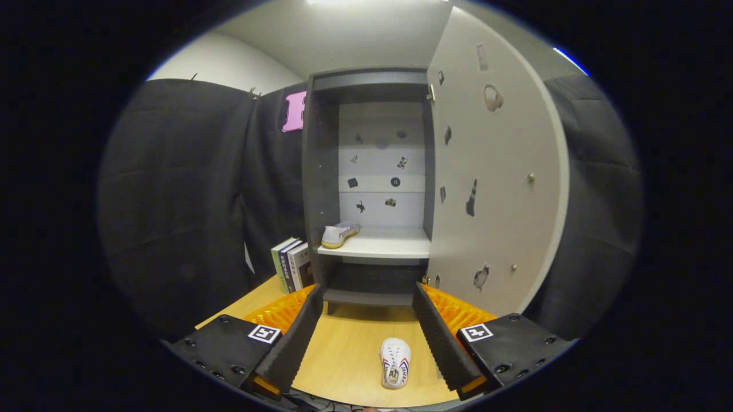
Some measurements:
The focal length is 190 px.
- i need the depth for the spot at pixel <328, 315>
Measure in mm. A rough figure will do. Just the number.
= 373
